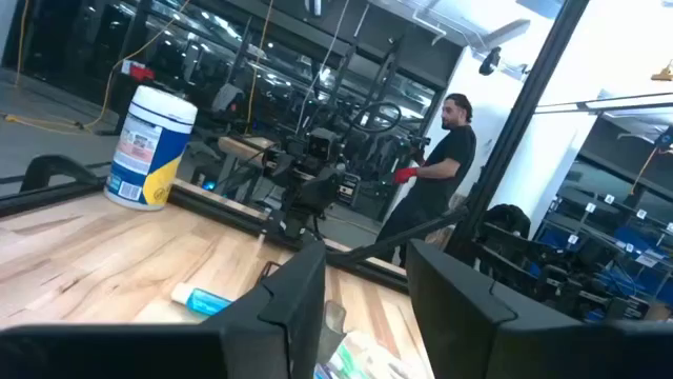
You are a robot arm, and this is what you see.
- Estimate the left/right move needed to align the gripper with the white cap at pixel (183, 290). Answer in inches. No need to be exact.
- 8 inches left
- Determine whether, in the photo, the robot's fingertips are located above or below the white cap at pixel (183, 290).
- above
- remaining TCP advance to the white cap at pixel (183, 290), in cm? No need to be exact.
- about 27 centimeters
